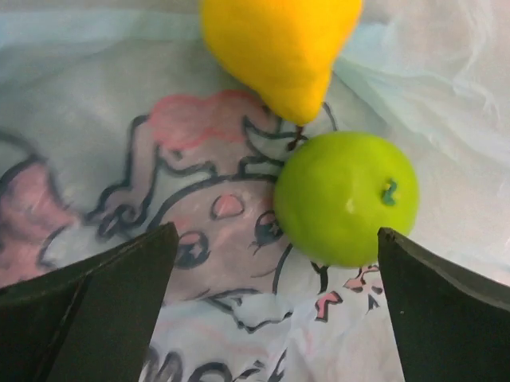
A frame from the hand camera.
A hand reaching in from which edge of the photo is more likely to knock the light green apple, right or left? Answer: right
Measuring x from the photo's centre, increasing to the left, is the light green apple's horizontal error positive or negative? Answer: negative
